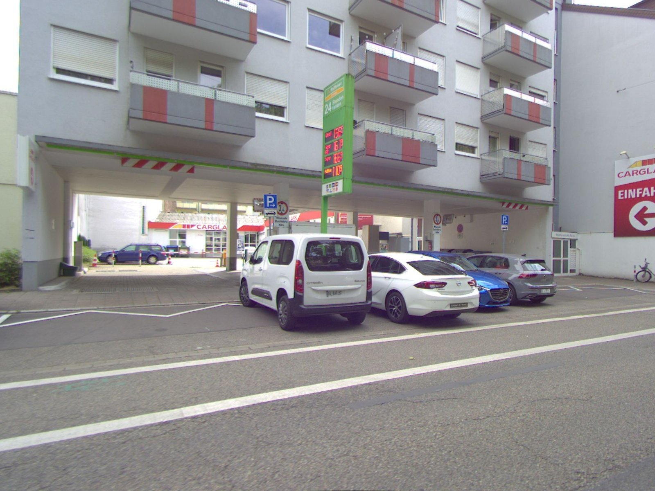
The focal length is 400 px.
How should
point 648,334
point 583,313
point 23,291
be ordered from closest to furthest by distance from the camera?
point 648,334
point 583,313
point 23,291

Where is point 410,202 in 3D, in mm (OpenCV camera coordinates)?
(4713, -2344, 22540)

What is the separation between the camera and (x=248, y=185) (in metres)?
17.8

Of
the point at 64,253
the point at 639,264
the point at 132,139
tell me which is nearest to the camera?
the point at 132,139

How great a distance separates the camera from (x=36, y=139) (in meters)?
11.3

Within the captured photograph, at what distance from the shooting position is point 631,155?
2019 centimetres

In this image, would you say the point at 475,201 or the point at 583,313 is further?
the point at 475,201

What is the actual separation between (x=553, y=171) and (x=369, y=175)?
49.0 ft

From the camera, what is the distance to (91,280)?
13.9m

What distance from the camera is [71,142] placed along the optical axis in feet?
37.6

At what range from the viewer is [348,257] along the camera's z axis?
8108mm

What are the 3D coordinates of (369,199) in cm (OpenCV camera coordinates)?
(233, -240, 2188)

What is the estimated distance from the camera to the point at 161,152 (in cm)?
1258

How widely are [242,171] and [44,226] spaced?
6192mm

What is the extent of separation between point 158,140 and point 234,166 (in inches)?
94.3

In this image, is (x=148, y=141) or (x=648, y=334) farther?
(x=148, y=141)

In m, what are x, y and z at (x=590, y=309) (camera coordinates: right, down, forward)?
(6.94, 1.63, 10.14)

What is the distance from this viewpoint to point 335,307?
7691 millimetres

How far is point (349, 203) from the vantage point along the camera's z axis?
933 inches

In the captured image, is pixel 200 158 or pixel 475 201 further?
pixel 475 201

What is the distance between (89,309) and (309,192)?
11.9 m

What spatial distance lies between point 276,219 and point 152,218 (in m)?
40.7

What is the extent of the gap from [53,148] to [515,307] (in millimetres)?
13322
